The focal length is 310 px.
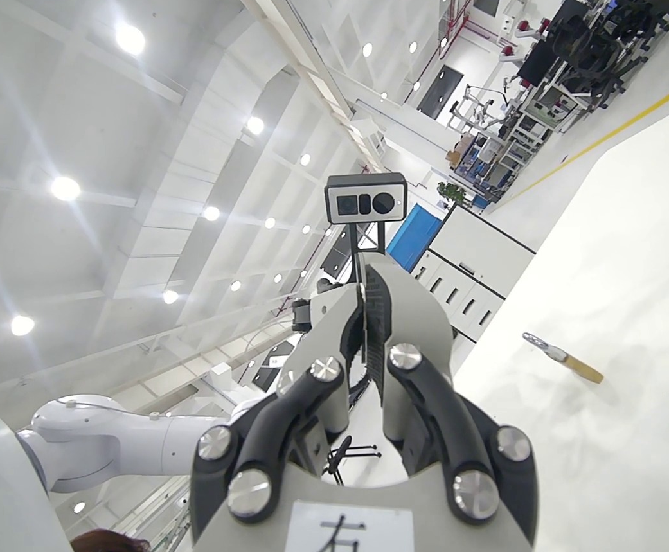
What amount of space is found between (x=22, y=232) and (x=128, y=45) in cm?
191.3

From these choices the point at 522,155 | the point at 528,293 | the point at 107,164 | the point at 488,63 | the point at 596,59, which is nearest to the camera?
the point at 528,293

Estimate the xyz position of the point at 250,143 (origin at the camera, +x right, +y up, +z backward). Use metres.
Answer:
(-1.164, 1.846, -4.377)

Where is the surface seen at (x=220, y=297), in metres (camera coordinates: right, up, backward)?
(-2.048, -0.402, -5.591)

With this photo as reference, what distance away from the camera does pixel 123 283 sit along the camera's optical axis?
382.4cm

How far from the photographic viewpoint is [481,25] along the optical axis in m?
6.163

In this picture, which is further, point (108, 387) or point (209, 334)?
point (209, 334)

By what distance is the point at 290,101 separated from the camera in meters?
4.531

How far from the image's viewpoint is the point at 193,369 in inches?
216.27

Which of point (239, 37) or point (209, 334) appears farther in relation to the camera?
point (209, 334)

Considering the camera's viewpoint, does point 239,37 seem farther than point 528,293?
Yes

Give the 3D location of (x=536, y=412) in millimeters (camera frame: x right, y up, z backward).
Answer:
(203, -137, -287)

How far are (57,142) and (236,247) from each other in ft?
9.302

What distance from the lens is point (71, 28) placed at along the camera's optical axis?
2237mm

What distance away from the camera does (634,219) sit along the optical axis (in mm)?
304

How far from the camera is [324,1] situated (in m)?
3.733

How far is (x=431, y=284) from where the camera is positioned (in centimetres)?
207.0

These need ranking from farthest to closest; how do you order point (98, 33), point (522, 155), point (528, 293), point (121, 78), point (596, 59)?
point (522, 155) → point (596, 59) → point (121, 78) → point (98, 33) → point (528, 293)

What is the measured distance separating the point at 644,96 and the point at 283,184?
15.337 feet

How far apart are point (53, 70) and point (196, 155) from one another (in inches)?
58.08

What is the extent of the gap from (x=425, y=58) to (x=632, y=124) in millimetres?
5114

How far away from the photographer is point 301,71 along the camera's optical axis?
4084 millimetres

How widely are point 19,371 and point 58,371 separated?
42.4cm
